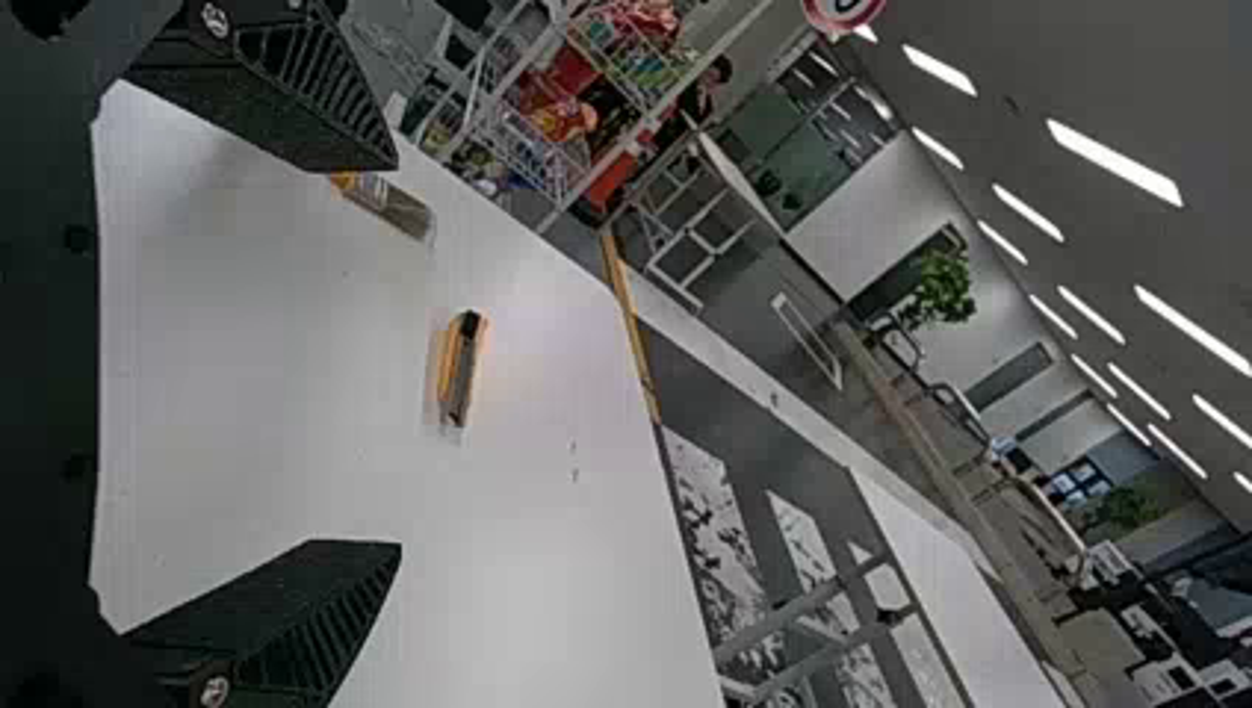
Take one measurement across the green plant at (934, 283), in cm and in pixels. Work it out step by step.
True size ≈ 77.1 cm
Endpoints: (930, 251), (939, 319)
Size in pixels = √((939 - 930)² + (319 - 251)²) = 69 px
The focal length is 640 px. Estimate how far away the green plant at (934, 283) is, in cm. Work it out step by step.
Distance = focal length · true size / size in pixels = 640 · 77.1 / 69 = 715.1 cm
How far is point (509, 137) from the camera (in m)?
1.45
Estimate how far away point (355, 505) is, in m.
0.39
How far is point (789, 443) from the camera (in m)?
3.69
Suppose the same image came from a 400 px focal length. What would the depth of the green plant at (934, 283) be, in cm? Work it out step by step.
Distance = focal length · true size / size in pixels = 400 · 77.1 / 69 = 447.0 cm
